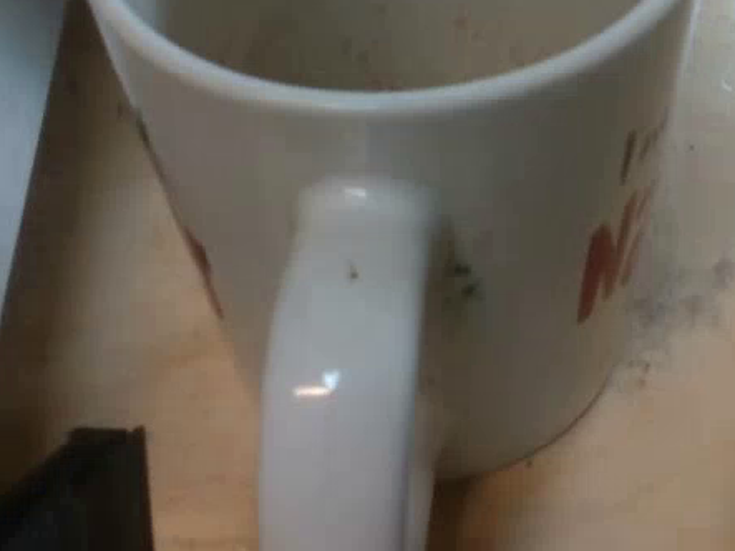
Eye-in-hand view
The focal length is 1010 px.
> Distance, the spot at pixel (478, 121) to the mug at (402, 133)?
approx. 0.009 m
> Is the mug at (402, 133) more remote from the camera than the spot at pixel (292, 35)? Return a boolean.
false
> How long would a straight line from the spot at pixel (486, 430) to the spot at pixel (384, 339) be?
approx. 0.069 m
> How far is the spot at pixel (219, 429) from where the picture was taken?
approx. 0.197 m
